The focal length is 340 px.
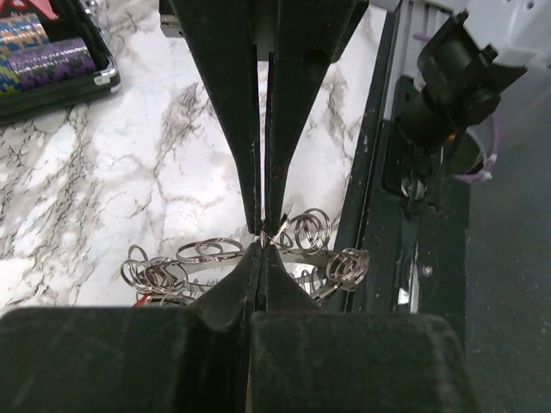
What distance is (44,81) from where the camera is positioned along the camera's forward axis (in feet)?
1.032

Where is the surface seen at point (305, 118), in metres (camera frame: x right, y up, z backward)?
(0.009, 0.030, -0.111)

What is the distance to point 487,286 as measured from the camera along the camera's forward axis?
1.205 ft

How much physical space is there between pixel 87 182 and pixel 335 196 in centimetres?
25.2

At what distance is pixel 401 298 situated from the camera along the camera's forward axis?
13.44 inches

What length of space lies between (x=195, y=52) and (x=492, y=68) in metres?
0.301

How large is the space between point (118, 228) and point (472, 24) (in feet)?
1.205

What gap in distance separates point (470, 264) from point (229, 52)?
1.239 ft

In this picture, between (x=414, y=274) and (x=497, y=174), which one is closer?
(x=414, y=274)

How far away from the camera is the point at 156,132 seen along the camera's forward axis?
1.172 feet

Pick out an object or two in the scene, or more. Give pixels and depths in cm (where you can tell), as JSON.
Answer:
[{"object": "rail", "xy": [387, 216], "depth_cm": 37.9}, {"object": "keyring", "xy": [207, 253]}]

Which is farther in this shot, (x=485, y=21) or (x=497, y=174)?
(x=497, y=174)

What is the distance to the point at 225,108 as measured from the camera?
0.107m

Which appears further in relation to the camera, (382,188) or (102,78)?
(382,188)

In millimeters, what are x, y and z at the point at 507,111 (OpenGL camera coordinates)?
(348, 150, -505)

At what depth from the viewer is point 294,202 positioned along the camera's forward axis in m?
0.360

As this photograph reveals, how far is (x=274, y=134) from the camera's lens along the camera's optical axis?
0.115 metres

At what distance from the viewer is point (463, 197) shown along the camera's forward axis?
0.413 m
